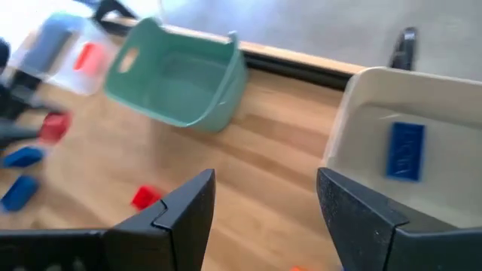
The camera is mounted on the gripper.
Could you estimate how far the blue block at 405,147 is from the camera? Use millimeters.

The blue block at 405,147 lies at roughly 277 mm from the camera.

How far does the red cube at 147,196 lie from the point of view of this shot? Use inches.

In this image, the depth of the red cube at 147,196 is roughly 14.3 in.

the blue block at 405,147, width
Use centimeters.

To fit around the blue block at 405,147, the fingers should spread 3.4 cm.

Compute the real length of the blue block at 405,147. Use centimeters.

Tip to tip, the blue block at 405,147 measures about 6.5 cm.

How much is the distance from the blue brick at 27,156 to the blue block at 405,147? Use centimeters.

As the crow flies, the blue brick at 27,156 to the blue block at 405,147 is 64.7 cm.

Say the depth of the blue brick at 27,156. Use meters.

Seen from the camera, the blue brick at 27,156 lies at a depth of 0.479 m.

